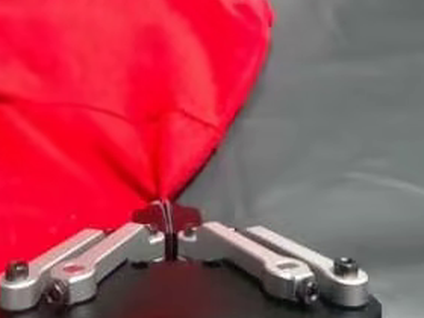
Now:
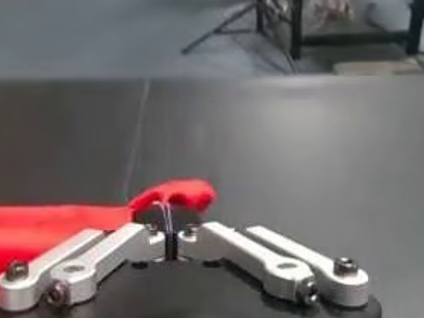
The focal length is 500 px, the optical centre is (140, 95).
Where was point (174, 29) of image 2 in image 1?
out of view
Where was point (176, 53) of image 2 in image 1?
out of view
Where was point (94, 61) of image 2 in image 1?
out of view
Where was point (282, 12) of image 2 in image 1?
out of view
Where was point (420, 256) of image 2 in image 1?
out of view
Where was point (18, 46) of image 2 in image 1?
out of view
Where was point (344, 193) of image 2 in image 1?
out of view
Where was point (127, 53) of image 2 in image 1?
out of view
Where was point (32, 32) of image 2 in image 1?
out of view
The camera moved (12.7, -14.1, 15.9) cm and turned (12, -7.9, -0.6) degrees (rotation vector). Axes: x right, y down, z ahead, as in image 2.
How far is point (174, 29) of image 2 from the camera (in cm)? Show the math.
Match in image 1: out of view, so can't triangulate
Depth ≈ 268.9 cm
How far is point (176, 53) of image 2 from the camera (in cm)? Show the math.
Match in image 1: out of view, so can't triangulate
Depth ≈ 241.4 cm
